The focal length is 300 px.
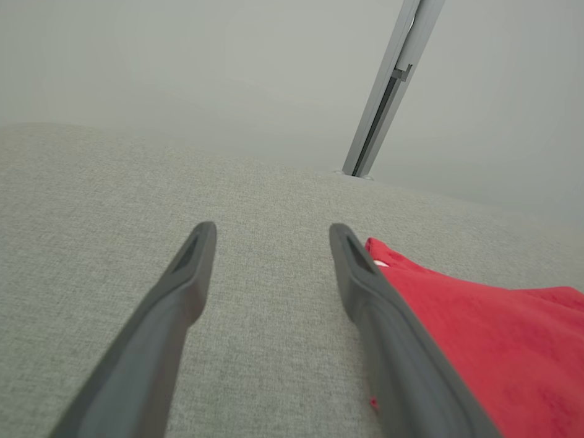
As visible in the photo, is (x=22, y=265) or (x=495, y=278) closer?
(x=22, y=265)

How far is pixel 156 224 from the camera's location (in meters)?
0.250

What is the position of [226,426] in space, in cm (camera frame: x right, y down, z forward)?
(-3.3, 10.3, 14.9)

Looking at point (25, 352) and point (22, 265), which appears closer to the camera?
point (25, 352)

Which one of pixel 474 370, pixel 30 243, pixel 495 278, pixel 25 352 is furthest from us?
pixel 495 278

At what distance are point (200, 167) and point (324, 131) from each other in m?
0.410

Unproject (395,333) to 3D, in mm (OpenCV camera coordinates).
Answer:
(22, 25, 67)

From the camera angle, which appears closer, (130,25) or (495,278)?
(495,278)

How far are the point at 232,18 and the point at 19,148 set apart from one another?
0.437 meters

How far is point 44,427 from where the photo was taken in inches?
5.14

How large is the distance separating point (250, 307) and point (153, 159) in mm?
240

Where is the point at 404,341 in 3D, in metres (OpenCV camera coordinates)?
(0.024, 0.026, 0.065)

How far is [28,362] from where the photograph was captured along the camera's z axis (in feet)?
0.488

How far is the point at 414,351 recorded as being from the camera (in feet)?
0.207

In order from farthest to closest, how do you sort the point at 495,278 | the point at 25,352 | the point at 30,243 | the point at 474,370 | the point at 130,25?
the point at 130,25, the point at 495,278, the point at 30,243, the point at 474,370, the point at 25,352

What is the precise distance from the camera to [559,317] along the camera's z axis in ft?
0.703

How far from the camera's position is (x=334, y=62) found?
61.4 centimetres

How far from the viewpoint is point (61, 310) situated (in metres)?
0.174

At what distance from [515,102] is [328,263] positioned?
2.265 feet

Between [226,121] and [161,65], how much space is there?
6.78 inches

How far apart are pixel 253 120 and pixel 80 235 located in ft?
1.705

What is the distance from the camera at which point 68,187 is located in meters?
0.268

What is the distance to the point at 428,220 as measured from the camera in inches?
14.32
